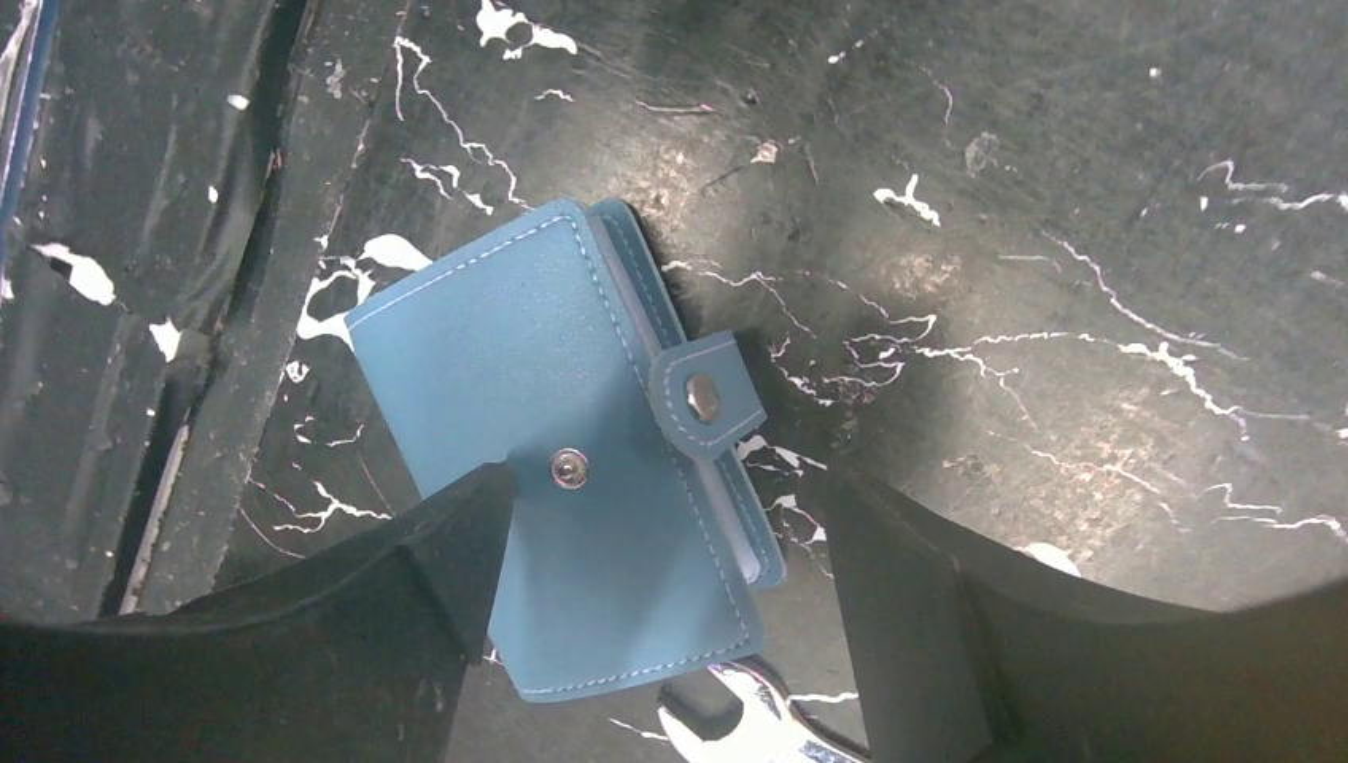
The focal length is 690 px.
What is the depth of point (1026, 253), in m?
0.154
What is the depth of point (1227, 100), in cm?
14.2
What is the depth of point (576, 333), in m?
0.139
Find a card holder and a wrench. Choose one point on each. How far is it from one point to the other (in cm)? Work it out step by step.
Card holder: pixel (536, 369), depth ≈ 14.3 cm
Wrench: pixel (774, 716), depth ≈ 18.5 cm
Gap across the image ≈ 10.8 cm
Depth gap = 18.5 - 14.3 = 4.2 cm
Total distance = sqrt(gap across the image^2 + depth gap^2) = sqrt(10.8^2 + 4.2^2) = 11.6 cm
